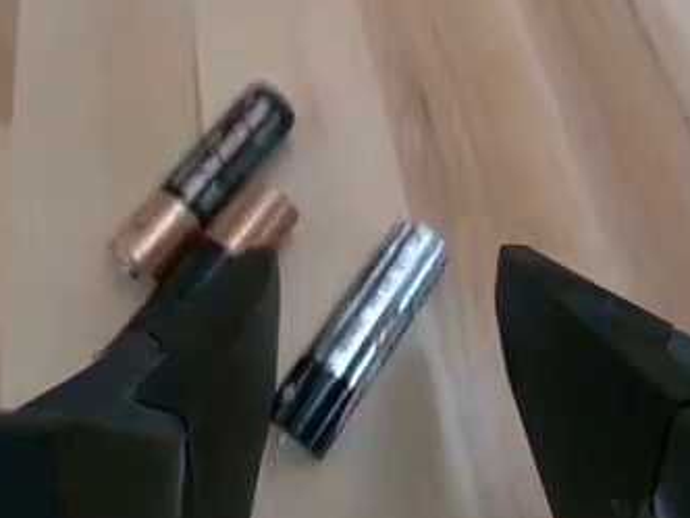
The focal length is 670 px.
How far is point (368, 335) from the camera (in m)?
0.128
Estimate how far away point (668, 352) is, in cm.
6.9
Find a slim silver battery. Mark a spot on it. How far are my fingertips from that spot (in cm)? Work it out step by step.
Where the fingertips would meet: pixel (389, 277), depth ≈ 10.9 cm
Slim silver battery: pixel (333, 375), depth ≈ 12.3 cm
Ahead = object depth - fingertip depth = 12.3 - 10.9 = 1.4 cm
Right of the fingertips ≈ -0.9 cm
Down from the fingertips ≈ 2.1 cm
Total distance = √(ahead² + right² + down²) = √(1.4² + (-0.9)² + 2.1²) = 2.7 cm
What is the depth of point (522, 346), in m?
0.092
